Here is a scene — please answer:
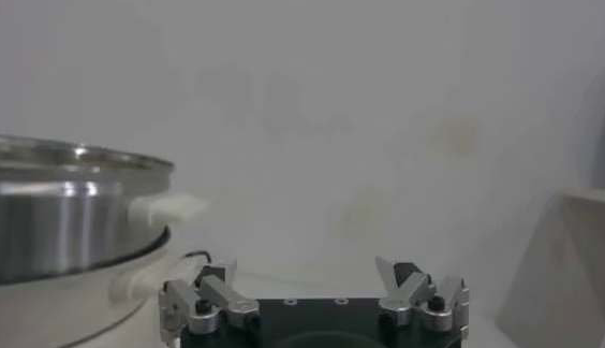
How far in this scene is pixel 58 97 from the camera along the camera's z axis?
27.30 inches

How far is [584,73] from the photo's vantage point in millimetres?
621

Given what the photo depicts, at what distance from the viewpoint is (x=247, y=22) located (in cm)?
66.8

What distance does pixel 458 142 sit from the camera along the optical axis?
0.644 meters

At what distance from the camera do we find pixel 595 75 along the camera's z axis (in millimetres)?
620

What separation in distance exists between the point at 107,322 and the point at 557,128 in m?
0.726

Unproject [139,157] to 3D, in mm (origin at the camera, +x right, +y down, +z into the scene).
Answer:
(-199, -20, 425)

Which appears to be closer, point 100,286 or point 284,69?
point 100,286

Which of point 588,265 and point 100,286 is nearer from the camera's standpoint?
point 100,286

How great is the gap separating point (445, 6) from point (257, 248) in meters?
0.556

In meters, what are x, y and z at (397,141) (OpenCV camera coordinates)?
(0.173, -0.059, 0.654)

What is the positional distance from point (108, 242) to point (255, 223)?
0.434 meters

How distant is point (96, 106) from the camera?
0.693 m

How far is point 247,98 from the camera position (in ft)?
2.218

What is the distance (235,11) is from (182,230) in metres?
0.435

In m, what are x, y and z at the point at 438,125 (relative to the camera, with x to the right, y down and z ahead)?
(0.243, -0.087, 0.645)

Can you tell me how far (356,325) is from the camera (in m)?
0.147

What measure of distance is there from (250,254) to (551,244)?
0.553m

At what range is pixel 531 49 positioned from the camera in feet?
2.052

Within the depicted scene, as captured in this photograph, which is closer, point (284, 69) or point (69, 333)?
point (69, 333)

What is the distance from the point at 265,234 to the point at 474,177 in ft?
1.313
